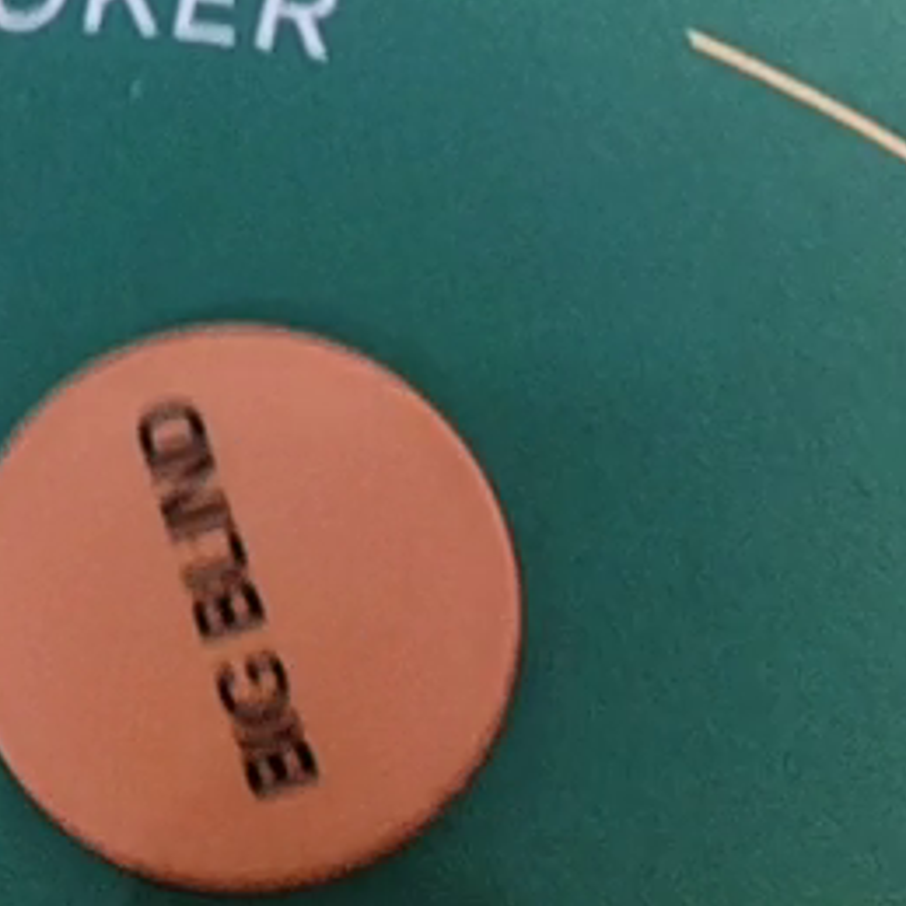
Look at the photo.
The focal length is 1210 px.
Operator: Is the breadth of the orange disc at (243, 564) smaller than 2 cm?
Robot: Nope.
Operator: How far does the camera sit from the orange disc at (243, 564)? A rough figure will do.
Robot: 10 cm, roughly.
